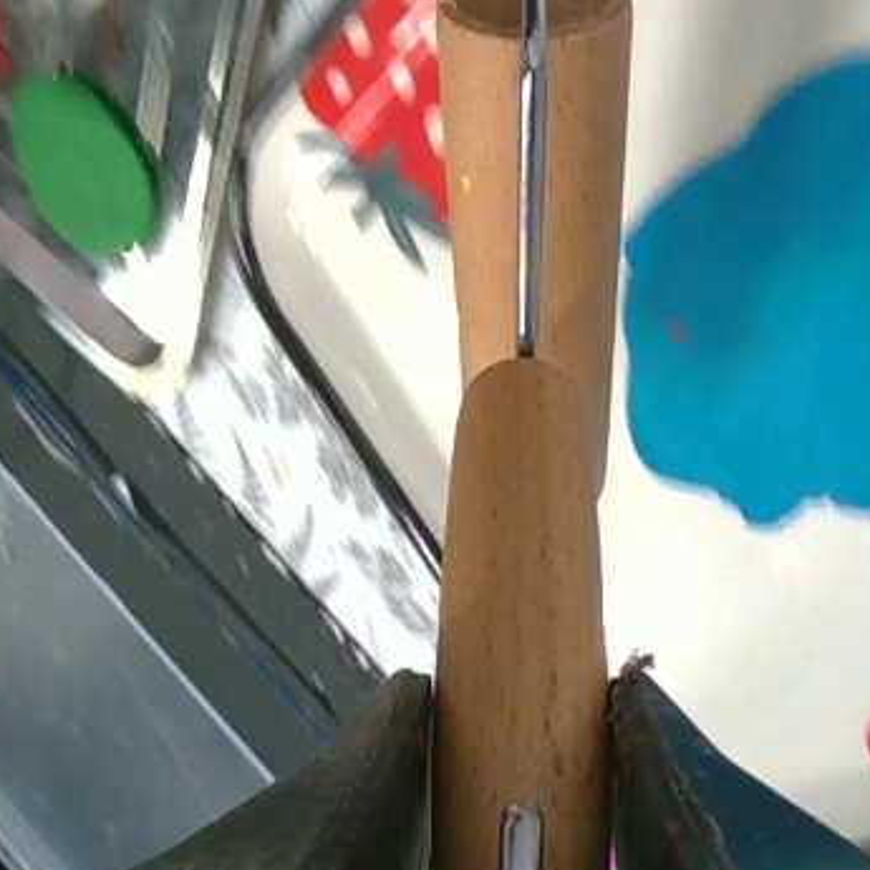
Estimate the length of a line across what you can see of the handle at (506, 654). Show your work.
Real size ≈ 2.1 cm
Edges: (437, 653), (604, 657)
Apparent size = √((604 - 437)² + (657 - 653)²) = 167 px
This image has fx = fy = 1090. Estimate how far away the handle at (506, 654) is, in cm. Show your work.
Depth = focal length × real size / apparent size = 1090 × 2.1 / 167 = 13.7 cm
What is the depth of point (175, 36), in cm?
32.9
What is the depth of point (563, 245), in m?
0.177
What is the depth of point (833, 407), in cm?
26.0
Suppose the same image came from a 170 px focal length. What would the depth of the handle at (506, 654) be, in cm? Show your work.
Depth = focal length × real size / apparent size = 170 × 2.1 / 167 = 2.1 cm
